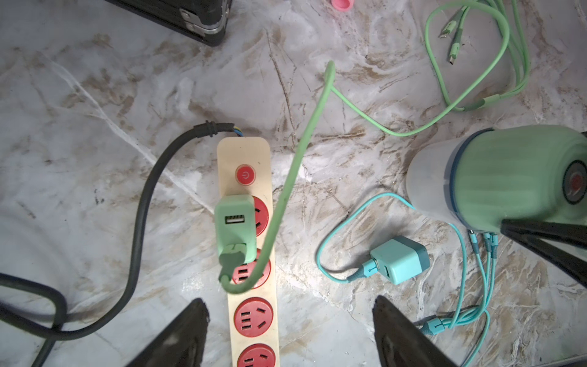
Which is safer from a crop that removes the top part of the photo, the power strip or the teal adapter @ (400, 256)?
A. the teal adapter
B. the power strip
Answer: A. the teal adapter
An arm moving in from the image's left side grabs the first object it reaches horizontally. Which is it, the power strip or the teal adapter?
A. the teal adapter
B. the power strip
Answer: B. the power strip
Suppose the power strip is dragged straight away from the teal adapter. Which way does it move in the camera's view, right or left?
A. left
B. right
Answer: A. left
